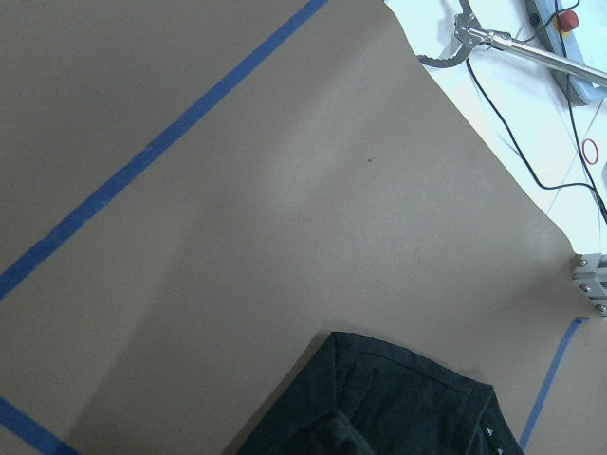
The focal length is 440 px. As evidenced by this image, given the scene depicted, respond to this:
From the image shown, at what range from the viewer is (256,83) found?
0.33 metres

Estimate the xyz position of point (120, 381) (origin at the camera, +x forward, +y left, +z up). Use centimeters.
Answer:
(25.9, 10.8, -8.9)

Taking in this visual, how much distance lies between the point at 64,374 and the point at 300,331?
14.9 centimetres

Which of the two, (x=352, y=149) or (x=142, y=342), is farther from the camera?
(x=352, y=149)

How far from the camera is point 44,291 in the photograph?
0.25 metres

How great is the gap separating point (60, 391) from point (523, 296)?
0.39 meters

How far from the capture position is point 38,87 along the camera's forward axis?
0.26 meters

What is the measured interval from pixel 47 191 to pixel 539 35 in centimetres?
69.2

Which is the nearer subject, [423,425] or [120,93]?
[120,93]

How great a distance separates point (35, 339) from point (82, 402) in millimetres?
44

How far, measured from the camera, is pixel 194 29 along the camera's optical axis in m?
0.31

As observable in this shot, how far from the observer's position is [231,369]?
0.29 metres

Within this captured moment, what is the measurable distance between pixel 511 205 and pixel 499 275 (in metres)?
0.07

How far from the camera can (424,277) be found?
14.69 inches

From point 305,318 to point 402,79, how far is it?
0.750ft

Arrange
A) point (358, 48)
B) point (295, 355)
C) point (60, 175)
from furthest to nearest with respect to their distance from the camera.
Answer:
point (358, 48) > point (295, 355) > point (60, 175)

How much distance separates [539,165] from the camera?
2.070ft

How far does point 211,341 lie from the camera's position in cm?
28.6

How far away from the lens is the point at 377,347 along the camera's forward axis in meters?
0.34

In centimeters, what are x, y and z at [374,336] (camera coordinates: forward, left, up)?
(34.3, -5.5, -8.3)

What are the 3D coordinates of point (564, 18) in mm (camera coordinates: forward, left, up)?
(635, -378, 307)

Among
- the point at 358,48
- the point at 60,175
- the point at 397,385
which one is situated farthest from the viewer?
the point at 358,48
